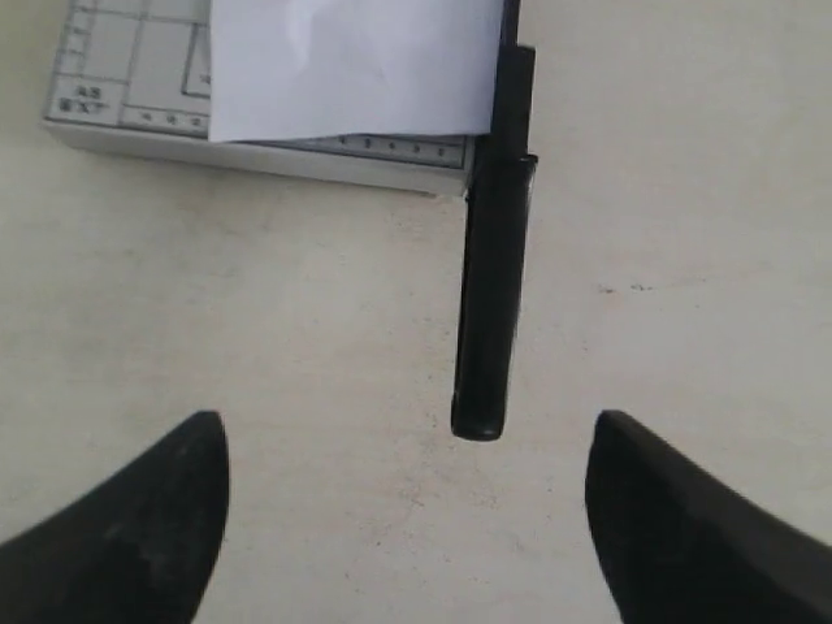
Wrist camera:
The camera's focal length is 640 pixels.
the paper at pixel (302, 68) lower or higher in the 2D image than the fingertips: higher
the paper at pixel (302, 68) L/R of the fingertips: left
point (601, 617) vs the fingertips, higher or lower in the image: lower
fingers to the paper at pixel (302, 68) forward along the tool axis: 17.8 centimeters
